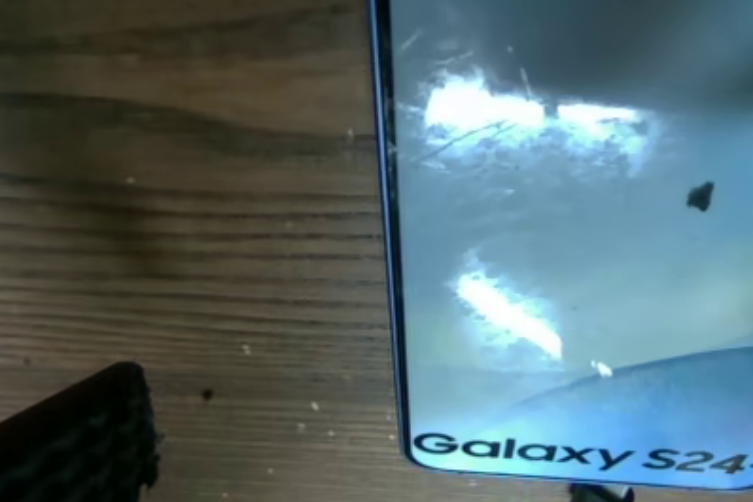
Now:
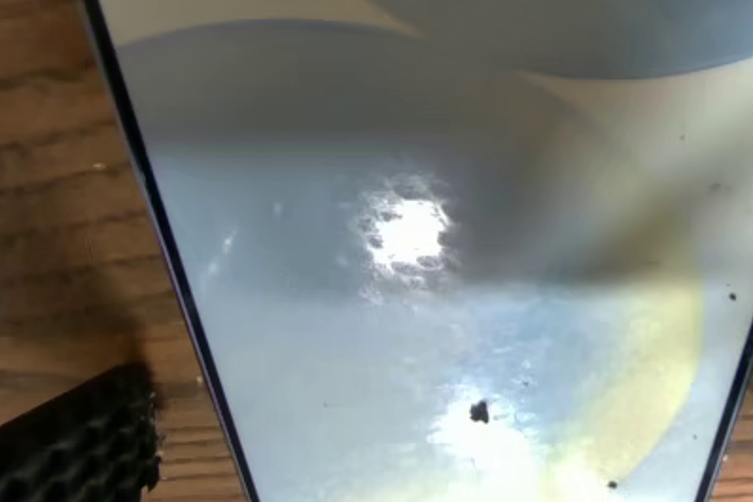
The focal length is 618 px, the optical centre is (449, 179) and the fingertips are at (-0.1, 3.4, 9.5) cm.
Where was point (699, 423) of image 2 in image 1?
out of view
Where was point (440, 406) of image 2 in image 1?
[658, 182]
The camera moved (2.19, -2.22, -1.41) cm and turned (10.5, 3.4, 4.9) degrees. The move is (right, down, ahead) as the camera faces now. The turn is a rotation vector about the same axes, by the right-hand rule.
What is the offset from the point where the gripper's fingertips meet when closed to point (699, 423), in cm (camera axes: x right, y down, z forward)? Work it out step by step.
In image 1: out of view, so can't triangulate
Estimated depth ≈ 9.2 cm
Right of the camera = (x - centre x) · depth / focal length = (699 - 449) · 9.2 / 618 = 3.7 cm
Down from the camera = (y - centre y) · depth / focal length = (423 - 179) · 9.2 / 618 = 3.6 cm
From the fingertips = (right, down, depth) - fingertips = (3.7, 3.6, 9.2) - (-0.1, 3.4, 9.5) = (3.8, 0.2, -0.3) cm
If I closed now, would that point be between the fingertips? maybe
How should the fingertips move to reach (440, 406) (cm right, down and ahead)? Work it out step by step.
In image 1: (658, 182)
Lens distortion: small
Without the rotation = (658, 182) rotated by (-10.5, -3.4, -4.9) degrees = (625, 279)
Parallax in x = 625 - 440 = 185 px
Pixels from centre = 625 - 449 = 176 px
Depth = (focal length · move right - pixels from centre · move ahead) / parallax = (618 · 2.19 - 176 · (-1.41)) / 185 = (1353.42 - (-248.16)) / 185 = 1601.58 / 185 = 8.7 cm
Right of the camera = (x - centre x) · depth / focal length = (440 - 449) · 8.7 / 618 = -0.1 cm
Down from the camera = (y - centre y) · depth / focal length = (406 - 179) · 8.7 / 618 = 3.2 cm
From the fingertips = (right, down, depth) - fingertips = (-0.1, 3.2, 8.7) - (-0.1, 3.4, 9.5) = (0.0, -0.2, -0.8) cm
If I closed now, would that point be between the fingertips? yes
